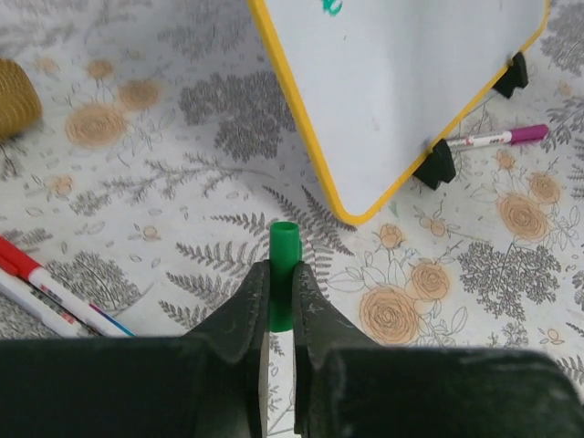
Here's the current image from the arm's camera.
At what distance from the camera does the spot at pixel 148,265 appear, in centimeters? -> 23.4
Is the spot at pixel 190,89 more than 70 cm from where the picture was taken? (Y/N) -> N
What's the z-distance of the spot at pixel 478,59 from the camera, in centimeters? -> 32.1
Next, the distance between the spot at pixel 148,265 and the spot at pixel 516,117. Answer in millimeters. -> 342
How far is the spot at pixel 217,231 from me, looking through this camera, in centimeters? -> 25.3
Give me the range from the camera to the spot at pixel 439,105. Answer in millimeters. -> 289
